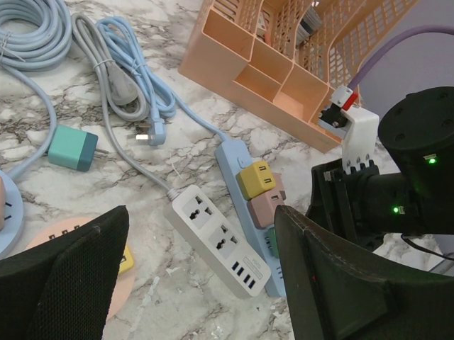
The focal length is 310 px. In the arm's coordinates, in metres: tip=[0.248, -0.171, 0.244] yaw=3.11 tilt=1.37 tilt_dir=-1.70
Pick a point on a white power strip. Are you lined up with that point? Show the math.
White power strip: at (194, 215)
Going straight down, the gripper lands at: (106, 277)
Error right in the picture ≈ 0.090 m
Error up in the picture ≈ 0.077 m
Picture right, in the arm's axes = (cos(yaw), sin(yaw)) = (cos(3.11), sin(3.11)) = (-1.000, 0.032)
Picture up, in the arm's axes = (-sin(yaw), cos(yaw)) = (-0.032, -1.000)
Move = error right × picture right + error up × picture up = 0.090 × (-1.000, 0.032) + 0.077 × (-0.032, -1.000) = (-0.092, -0.074) m
Target = tip + move = (0.248, -0.171) + (-0.092, -0.074) = (0.156, -0.245) m
Distance to move = √((-0.092)² + (-0.074)²) = 0.118 m
Lined up (within 0.02 m)? 0.118 ≥ 0.02, so no
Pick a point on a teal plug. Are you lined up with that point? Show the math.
Teal plug: at (72, 148)
Going straight down, the gripper lands at: (106, 277)
Error right in the picture ≈ -0.062 m
Error up in the picture ≈ 0.130 m
Picture right, in the arm's axes = (cos(yaw), sin(yaw)) = (cos(3.11), sin(3.11)) = (-1.000, 0.032)
Picture up, in the arm's axes = (-sin(yaw), cos(yaw)) = (-0.032, -1.000)
Move = error right × picture right + error up × picture up = -0.062 × (-1.000, 0.032) + 0.130 × (-0.032, -1.000) = (0.058, -0.132) m
Target = tip + move = (0.248, -0.171) + (0.058, -0.132) = (0.306, -0.303) m
Distance to move = √(0.058² + (-0.132)²) = 0.144 m
Lined up (within 0.02 m)? 0.144 ≥ 0.02, so no
